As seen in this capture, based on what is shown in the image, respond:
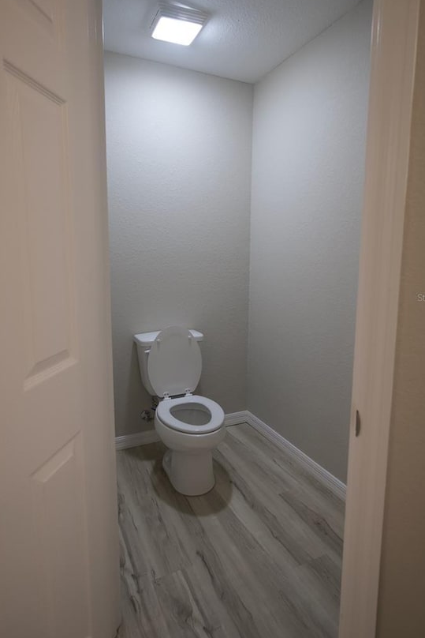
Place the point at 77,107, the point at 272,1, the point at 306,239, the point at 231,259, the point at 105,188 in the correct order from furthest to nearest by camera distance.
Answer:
the point at 231,259
the point at 306,239
the point at 272,1
the point at 105,188
the point at 77,107

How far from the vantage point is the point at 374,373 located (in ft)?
2.68

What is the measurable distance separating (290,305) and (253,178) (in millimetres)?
961

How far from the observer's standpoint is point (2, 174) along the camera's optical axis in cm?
60

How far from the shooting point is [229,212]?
243 centimetres

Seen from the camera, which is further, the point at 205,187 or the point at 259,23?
the point at 205,187

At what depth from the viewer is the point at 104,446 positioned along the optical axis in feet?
3.53

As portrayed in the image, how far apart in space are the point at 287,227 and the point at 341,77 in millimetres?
811

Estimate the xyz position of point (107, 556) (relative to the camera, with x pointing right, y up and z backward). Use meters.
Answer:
(-0.33, -0.74, -1.14)

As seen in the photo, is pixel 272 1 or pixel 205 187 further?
pixel 205 187

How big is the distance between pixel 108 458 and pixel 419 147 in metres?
1.16

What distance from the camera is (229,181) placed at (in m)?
2.39

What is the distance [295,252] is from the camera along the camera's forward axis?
211cm

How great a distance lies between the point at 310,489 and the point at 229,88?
8.32 feet

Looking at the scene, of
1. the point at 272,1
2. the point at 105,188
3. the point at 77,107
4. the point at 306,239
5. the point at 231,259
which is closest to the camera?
the point at 77,107

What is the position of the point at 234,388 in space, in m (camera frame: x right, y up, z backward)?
(0.17, -0.53, -2.71)

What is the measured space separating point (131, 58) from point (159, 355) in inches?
71.1

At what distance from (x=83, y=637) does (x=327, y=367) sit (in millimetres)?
1506

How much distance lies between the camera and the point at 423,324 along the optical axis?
2.57ft

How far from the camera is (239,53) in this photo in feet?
6.30

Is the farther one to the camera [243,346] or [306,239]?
[243,346]

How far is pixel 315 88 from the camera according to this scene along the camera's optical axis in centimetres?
183

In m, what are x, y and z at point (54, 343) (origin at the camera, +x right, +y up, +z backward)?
(-0.36, -0.05, -0.80)
